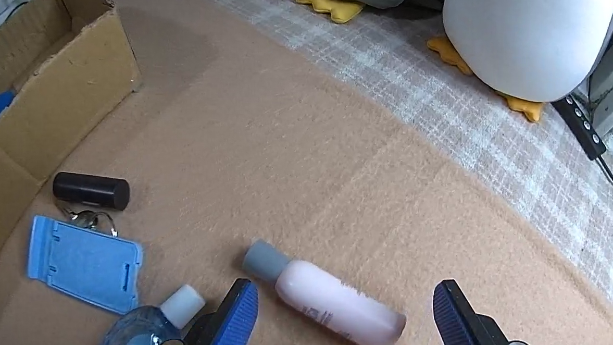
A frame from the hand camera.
1. If the robot kept only the left half of the image, would the part of the blue holder located at 89,265 still be visible?
Yes.
2. If the pale pink bottle located at 306,286 tows the small blue bottle located at 144,329 behind it, which way is the pair heading in the image, left or right?
Right.
3. If someone blew on the box located at 92,70 from the side facing away from the middle of the photo, which way would it drift in the image, left or right?
Right.
4. If the image centre were the origin and the x-axis pointed right, would the small blue bottle located at 144,329's x value be negative or positive?
Negative.
